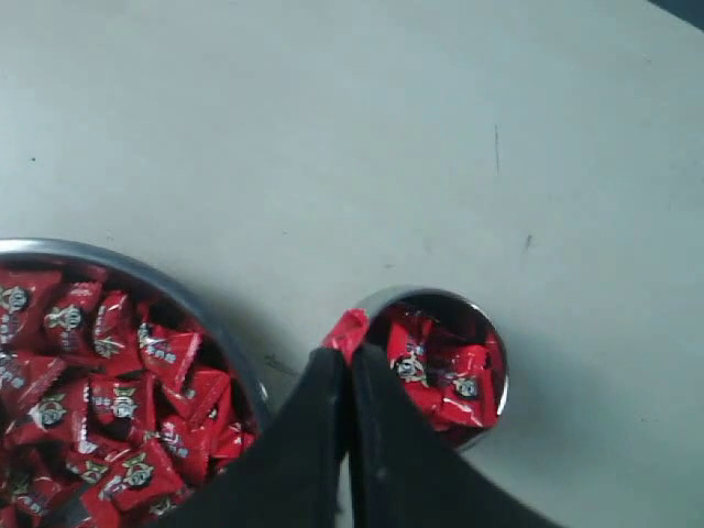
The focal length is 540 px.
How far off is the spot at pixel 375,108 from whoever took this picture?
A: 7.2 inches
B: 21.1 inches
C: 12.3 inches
C: 12.3 inches
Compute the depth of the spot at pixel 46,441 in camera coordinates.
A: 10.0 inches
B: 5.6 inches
A: 10.0 inches
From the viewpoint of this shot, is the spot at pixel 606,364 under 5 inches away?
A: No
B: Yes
A: No
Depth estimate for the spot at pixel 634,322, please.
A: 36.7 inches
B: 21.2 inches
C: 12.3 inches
C: 12.3 inches
